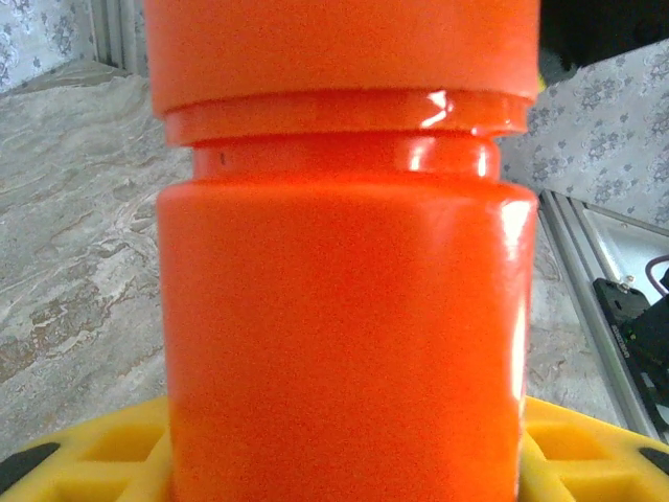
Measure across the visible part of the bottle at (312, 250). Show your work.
True size: about 4.8 cm
Opposite edges: (160, 250), (533, 250)
Size in the image = 533 - 160 = 373 px
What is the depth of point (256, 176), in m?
0.050
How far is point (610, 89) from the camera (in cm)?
58.1
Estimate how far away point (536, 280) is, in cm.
50.0
